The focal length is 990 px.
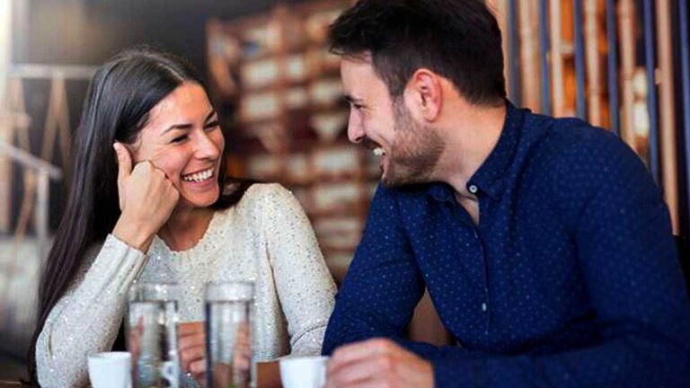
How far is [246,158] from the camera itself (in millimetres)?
4531

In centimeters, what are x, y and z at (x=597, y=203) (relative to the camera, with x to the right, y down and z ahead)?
(34, 1, 134)

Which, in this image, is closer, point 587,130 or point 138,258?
point 587,130

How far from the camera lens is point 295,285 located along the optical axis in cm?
201

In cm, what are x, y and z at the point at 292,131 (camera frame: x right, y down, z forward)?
(-24, -29, 454)

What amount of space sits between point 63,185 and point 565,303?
2920mm

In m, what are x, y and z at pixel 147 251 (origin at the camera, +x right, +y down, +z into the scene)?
(-0.39, 0.11, 1.96)

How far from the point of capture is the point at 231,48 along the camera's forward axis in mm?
4480

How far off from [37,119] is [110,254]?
7.95 feet

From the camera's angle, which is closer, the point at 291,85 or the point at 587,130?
the point at 587,130

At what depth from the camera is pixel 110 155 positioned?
2.06 meters

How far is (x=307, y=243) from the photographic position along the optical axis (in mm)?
2047

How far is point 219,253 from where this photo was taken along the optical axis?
213 cm

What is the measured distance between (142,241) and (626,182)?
0.94 meters

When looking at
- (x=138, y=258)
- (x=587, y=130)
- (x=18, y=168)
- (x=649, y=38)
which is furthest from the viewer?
(x=18, y=168)

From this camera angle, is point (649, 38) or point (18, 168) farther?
point (18, 168)

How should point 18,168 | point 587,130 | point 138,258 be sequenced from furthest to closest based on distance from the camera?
point 18,168 > point 138,258 > point 587,130

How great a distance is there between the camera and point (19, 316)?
403cm

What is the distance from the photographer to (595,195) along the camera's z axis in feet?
4.42

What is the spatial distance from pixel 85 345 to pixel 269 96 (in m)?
2.82

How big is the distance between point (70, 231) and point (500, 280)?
0.94 meters

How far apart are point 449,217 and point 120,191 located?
72cm

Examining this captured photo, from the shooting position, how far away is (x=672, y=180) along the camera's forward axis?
9.89 feet
